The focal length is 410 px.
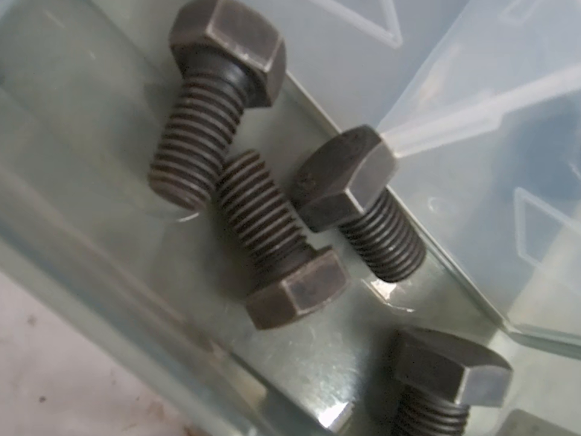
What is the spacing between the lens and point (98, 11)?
8.9 cm

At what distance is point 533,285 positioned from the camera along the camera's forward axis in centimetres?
11.0

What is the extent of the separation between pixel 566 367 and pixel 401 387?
41 millimetres

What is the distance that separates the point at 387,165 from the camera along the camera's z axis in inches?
3.59

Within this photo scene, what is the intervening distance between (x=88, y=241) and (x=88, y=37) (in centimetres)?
4.1

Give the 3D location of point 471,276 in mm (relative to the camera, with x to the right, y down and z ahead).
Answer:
(50, 17, 125)

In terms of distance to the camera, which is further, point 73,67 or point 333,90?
point 333,90

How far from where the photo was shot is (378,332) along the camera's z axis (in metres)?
0.117

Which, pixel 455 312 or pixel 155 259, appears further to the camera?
pixel 455 312

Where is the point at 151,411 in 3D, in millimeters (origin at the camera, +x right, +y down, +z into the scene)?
(-34, 44, 90)

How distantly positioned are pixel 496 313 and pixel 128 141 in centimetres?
11.3

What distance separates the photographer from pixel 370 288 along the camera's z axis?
11.6 cm

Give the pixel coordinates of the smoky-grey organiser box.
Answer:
(87, 253)

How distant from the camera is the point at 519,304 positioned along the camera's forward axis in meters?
0.120

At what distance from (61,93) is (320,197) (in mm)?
59

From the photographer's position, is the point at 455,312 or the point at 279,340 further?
the point at 455,312

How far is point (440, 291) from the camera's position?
4.94 inches

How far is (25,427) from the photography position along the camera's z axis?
3.05 inches
